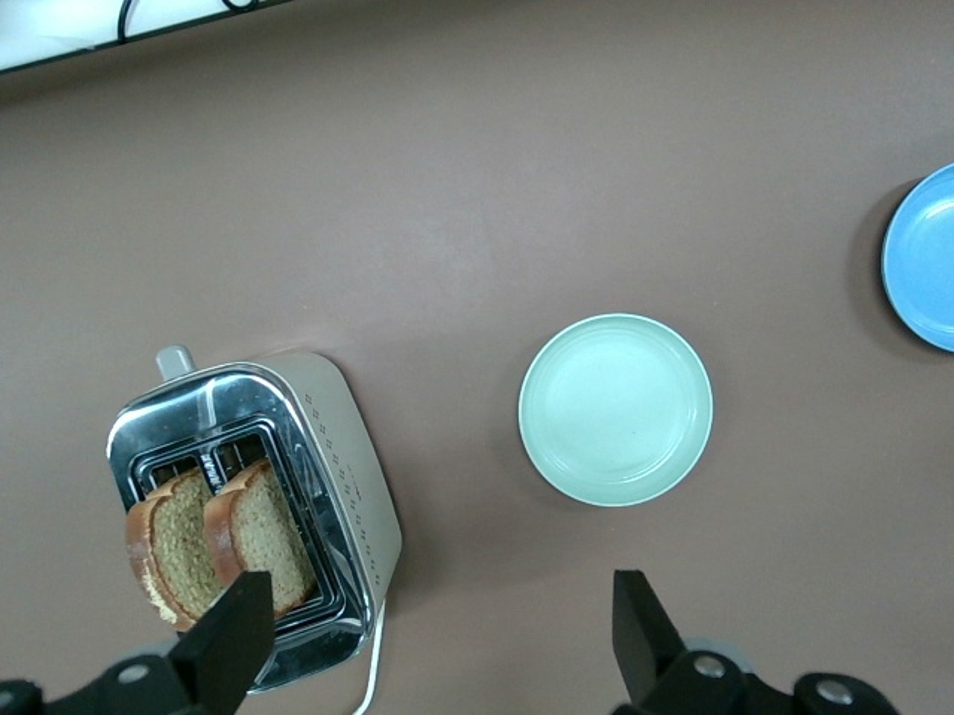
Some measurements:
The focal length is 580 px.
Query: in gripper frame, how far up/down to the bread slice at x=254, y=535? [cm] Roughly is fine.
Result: down: 8 cm
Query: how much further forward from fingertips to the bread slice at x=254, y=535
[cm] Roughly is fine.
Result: 23 cm
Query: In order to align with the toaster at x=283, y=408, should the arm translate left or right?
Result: left
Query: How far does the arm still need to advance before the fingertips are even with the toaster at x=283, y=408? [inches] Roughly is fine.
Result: 10 in
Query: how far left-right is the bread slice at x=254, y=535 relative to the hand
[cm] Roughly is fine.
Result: left: 15 cm
